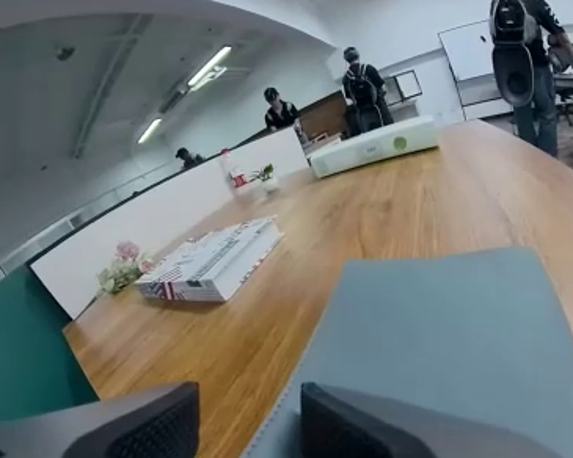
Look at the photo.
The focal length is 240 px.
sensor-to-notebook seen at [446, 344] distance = 4.4 inches.
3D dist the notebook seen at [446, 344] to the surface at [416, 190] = 10.7 inches.
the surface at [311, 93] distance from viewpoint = 177.6 inches.
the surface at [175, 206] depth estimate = 32.8 inches.
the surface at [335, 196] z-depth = 18.1 inches.
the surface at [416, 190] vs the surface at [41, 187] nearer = The surface at [416, 190].
